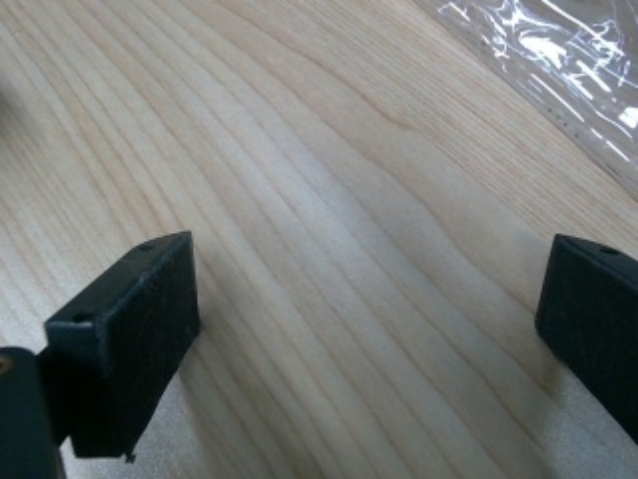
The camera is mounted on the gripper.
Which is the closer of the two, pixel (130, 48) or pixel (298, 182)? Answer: pixel (298, 182)
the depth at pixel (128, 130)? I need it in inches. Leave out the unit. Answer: 5.1
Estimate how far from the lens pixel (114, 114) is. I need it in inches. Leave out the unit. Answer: 5.2
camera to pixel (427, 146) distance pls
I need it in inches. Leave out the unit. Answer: 4.9
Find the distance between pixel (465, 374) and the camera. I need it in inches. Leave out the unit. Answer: 3.7
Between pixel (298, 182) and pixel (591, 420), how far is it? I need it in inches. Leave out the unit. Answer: 3.5
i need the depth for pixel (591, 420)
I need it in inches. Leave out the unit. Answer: 3.6
